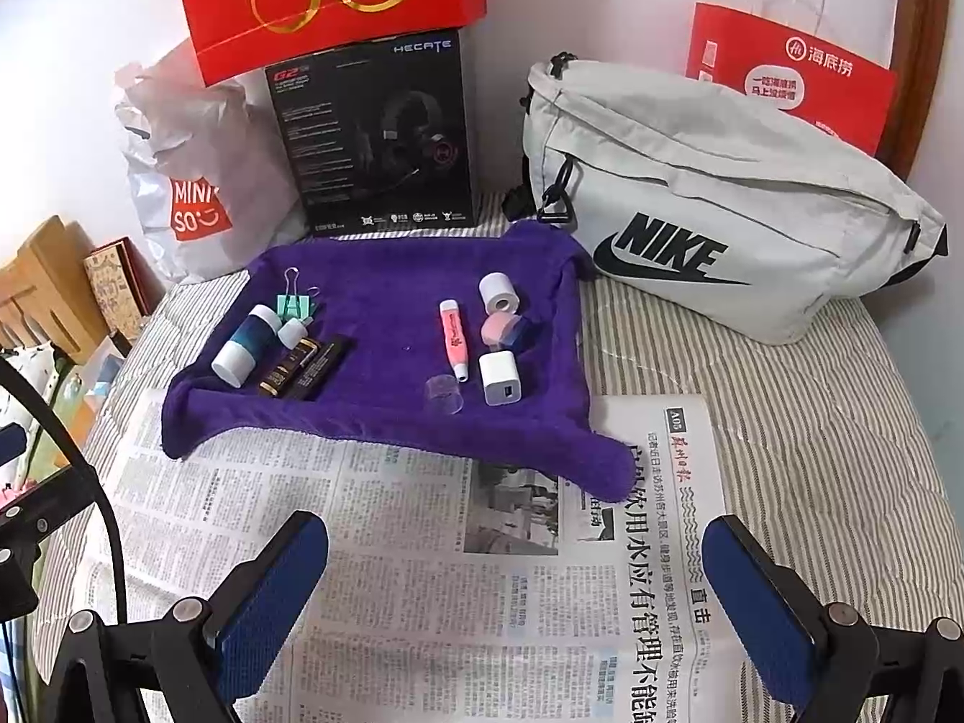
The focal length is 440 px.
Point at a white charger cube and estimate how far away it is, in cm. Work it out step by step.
Position in the image: (500, 369)
Endpoints: (495, 352), (505, 403)
Size in the image = √((505 - 495)² + (403 - 352)²) = 52 px
Actual size ≈ 3.8 cm
Depth = focal length · actual size / size in the image = 440 · 3.8 / 52 = 32.2 cm
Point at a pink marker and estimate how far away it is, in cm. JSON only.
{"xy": [452, 326], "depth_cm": 36.4}
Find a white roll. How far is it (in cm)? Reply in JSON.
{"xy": [500, 297], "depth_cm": 36.8}
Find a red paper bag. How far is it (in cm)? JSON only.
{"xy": [808, 77], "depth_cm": 29.3}
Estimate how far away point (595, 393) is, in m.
0.340
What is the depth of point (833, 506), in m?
0.267
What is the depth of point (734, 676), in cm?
20.3
